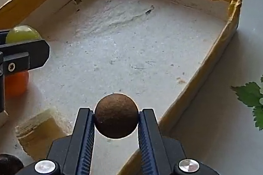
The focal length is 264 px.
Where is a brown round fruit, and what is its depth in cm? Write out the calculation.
Pixel: (116, 116)
Edge pixels: (93, 115), (139, 115)
Apparent size = 139 - 93 = 46 px
Real size: about 2.1 cm
Distance = focal length * real size / apparent size = 264 * 2.1 / 46 = 12.1 cm
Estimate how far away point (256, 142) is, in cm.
16.3
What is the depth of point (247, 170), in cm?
15.1
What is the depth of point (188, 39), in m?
0.235
